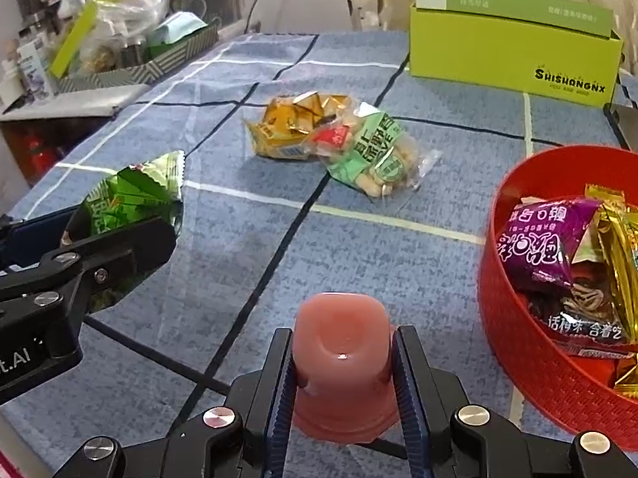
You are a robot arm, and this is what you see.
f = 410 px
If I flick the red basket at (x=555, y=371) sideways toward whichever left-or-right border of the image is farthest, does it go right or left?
left
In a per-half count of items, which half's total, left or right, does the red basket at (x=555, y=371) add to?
right
